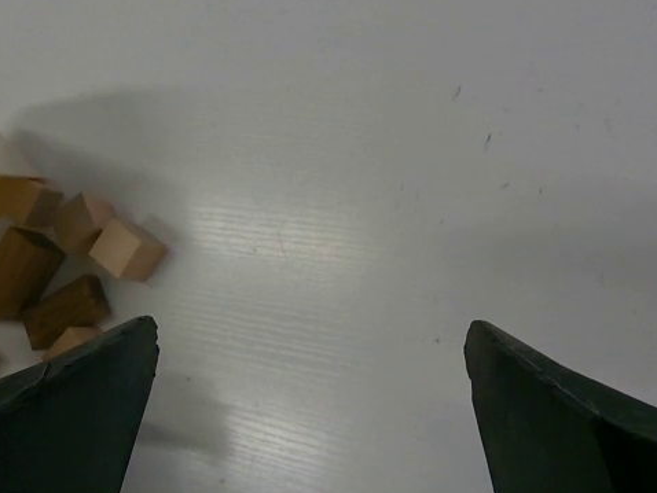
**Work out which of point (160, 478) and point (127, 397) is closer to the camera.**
Point (127, 397)

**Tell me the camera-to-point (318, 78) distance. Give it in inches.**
Approx. 14.2 inches

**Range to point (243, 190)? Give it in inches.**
Approx. 14.3 inches

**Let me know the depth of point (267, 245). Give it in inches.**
Approx. 13.9 inches

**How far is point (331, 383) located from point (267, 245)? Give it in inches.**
Approx. 3.8 inches

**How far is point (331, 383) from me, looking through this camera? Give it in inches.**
Approx. 12.9 inches

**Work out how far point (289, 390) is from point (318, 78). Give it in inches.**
Approx. 8.0 inches

